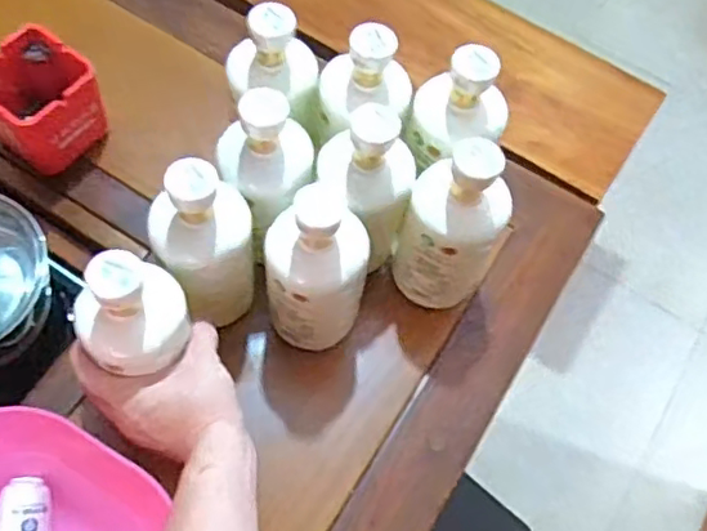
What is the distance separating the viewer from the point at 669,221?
170.7 cm

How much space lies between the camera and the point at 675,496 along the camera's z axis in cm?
145.3

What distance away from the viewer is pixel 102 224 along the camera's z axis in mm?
718

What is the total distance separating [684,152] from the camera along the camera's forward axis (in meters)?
1.763

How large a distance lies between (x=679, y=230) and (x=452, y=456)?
126.3cm

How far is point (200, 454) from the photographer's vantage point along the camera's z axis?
1.604ft

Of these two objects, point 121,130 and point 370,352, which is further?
point 121,130

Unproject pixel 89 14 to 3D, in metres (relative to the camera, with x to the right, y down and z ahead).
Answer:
(-0.305, -0.289, 0.830)

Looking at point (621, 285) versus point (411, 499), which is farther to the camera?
point (621, 285)

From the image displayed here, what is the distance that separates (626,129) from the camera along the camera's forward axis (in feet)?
4.179

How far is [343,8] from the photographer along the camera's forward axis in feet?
4.434

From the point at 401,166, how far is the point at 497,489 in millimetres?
954

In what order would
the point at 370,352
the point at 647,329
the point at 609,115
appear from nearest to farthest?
the point at 370,352 → the point at 609,115 → the point at 647,329

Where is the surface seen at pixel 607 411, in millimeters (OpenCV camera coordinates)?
(511, 295, 1510)

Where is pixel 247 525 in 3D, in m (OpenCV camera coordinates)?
(-0.066, 0.162, 0.455)

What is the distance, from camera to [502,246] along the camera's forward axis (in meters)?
0.745

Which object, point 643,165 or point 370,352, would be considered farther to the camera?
point 643,165

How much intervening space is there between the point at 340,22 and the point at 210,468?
40.88 inches

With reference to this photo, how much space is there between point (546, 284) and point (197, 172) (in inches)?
15.62

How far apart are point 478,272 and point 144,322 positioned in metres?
0.340

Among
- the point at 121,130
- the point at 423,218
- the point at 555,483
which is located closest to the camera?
the point at 423,218

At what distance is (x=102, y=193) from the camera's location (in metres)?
0.738

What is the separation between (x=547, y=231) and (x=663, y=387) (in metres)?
0.955
